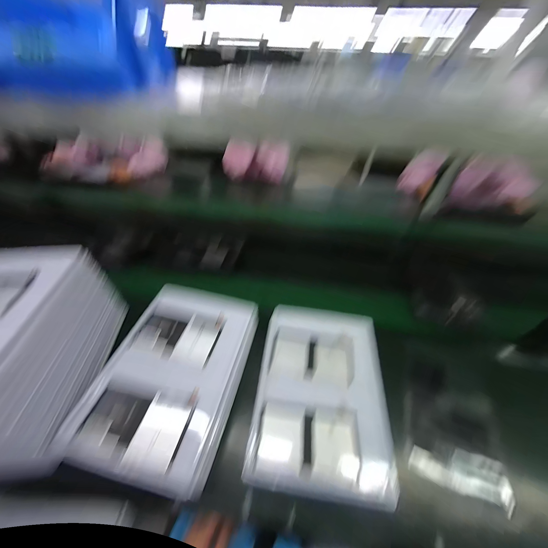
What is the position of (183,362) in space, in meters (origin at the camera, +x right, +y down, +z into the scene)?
(-0.179, 0.175, 0.460)

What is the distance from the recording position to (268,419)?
430mm

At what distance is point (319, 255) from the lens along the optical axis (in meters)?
1.21

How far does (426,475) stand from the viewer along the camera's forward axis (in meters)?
0.39

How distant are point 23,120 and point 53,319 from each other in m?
1.34

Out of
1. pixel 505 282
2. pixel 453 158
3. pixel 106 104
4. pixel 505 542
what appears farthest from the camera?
pixel 106 104

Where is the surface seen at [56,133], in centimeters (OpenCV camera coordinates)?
(-112.9, -73.0, 120.6)

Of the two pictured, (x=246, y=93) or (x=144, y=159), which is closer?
(x=144, y=159)

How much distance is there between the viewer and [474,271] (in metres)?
0.77

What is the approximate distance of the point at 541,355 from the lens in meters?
0.52

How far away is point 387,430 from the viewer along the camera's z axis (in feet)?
1.35

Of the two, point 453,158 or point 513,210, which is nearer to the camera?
point 453,158

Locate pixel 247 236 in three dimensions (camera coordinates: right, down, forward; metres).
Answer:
(-0.091, -0.128, 0.798)

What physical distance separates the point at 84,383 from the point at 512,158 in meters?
1.81

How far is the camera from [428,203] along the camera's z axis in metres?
0.96

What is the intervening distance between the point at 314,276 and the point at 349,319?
2.121 ft

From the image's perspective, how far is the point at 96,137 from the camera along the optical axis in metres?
1.28

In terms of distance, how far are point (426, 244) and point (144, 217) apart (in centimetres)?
107.4

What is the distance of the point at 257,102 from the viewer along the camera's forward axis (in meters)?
2.13

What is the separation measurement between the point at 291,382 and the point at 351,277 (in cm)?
76.7

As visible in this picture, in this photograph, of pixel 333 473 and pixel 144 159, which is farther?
pixel 144 159

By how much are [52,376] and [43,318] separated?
99 mm

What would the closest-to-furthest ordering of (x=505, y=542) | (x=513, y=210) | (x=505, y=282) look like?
(x=505, y=542) → (x=505, y=282) → (x=513, y=210)
